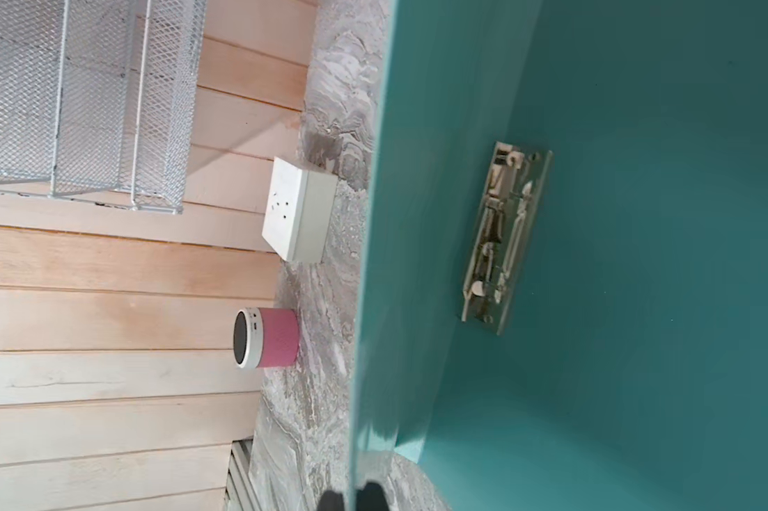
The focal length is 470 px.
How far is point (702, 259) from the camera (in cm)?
16.9
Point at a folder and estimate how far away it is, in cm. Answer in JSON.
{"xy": [751, 272], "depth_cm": 15.7}
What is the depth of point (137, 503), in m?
0.66
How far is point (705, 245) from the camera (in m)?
0.17
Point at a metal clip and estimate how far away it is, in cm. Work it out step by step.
Position in the image: (505, 239)
Endpoints: (478, 321), (523, 149)
Size in the image = √((523 - 478)² + (321 - 149)²) = 178 px
Actual size ≈ 8.9 cm
Depth = focal length × actual size / size in the image = 470 × 8.9 / 178 = 23.5 cm
